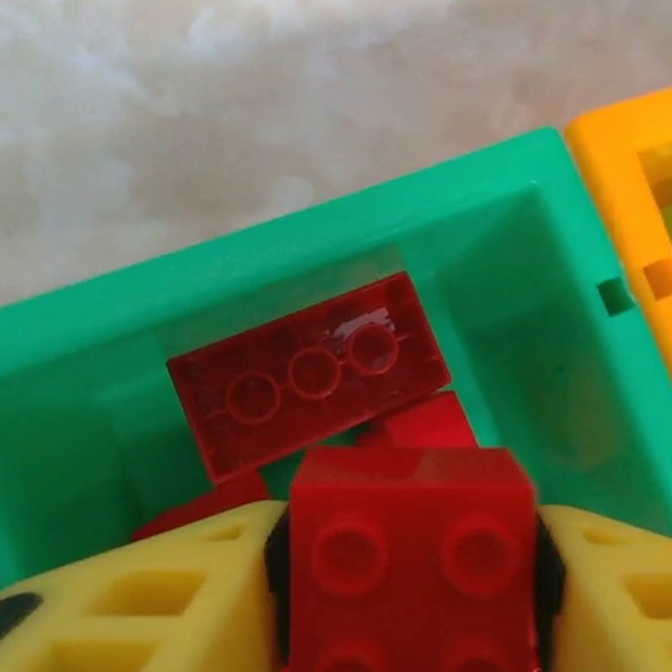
Q: Which of the green bin at pixel [544, 282] and the red lego at pixel [413, 546] sits nearer to my fingertips? Reply in plain English.
A: Between the red lego at pixel [413, 546] and the green bin at pixel [544, 282], the end-of-arm tool is nearest to the red lego.
